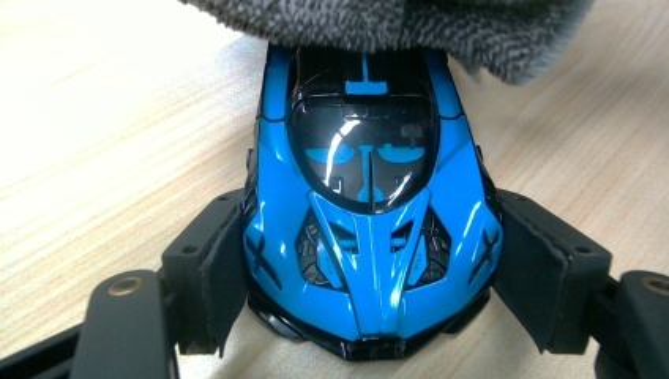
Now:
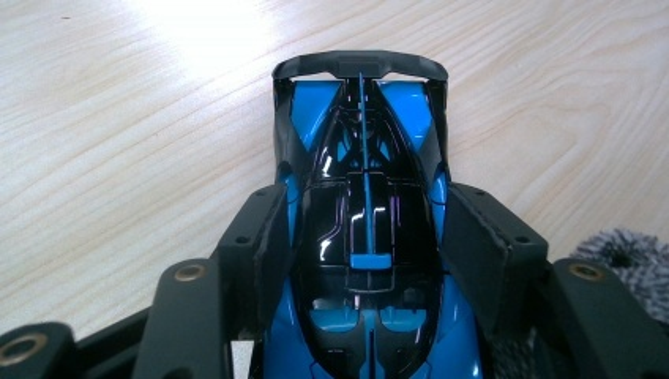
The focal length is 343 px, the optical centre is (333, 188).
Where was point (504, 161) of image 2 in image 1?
hidden
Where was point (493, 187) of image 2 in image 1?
[498, 98]
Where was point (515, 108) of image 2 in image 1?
hidden
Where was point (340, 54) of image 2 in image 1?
out of view
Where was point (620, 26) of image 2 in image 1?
out of view
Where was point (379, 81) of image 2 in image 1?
out of view
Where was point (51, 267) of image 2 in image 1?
[28, 185]
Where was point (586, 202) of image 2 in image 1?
[598, 110]
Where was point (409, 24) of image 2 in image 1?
out of view
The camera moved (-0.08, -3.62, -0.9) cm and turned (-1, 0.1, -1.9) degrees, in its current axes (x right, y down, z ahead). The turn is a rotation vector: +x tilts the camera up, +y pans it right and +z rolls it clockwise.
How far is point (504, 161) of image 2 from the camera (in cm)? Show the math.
Same point in image 1: hidden, so can't triangulate
Depth ~ 15.4 cm
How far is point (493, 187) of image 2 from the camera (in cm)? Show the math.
Same point in image 1: (498, 98)
Lens distortion: small
Corrected for the turn = (498, 98) rotated by (1, -0.1, 1.9) degrees = (501, 97)
Parallax in y = 97 - 187 = -90 px
Pixels from centre = 97 - 188 = -91 px
Depth = (focal length * move down - pixels from centre * move ahead) / parallax = (343 * (-3.62) - (-91) * (-0.9)) / (-90) = (-1241.66 - 81.9) / (-90) = -1323.56 / (-90) = 14.7 cm
